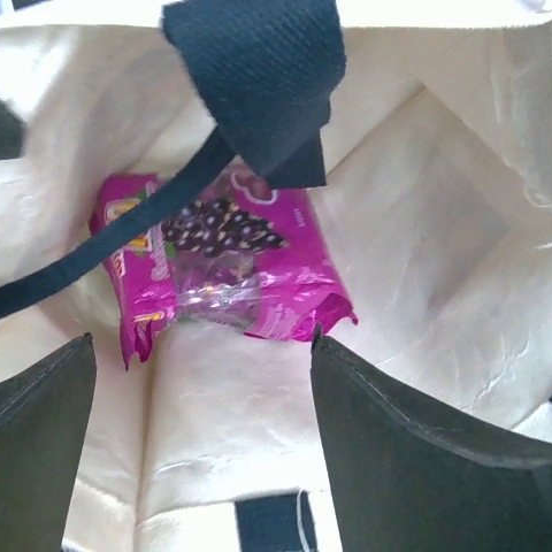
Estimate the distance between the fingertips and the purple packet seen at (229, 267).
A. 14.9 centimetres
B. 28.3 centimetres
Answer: A
